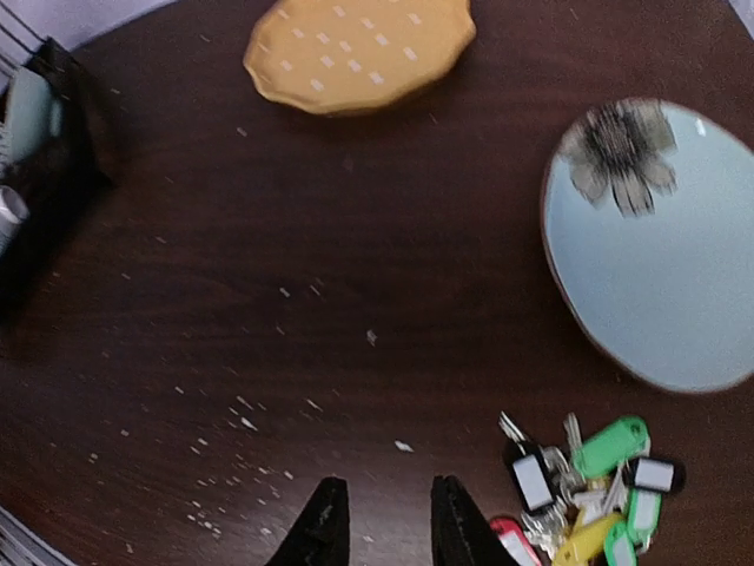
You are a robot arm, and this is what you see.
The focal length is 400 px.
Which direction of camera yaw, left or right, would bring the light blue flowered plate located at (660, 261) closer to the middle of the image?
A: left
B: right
B
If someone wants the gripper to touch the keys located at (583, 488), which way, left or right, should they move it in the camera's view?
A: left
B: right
B
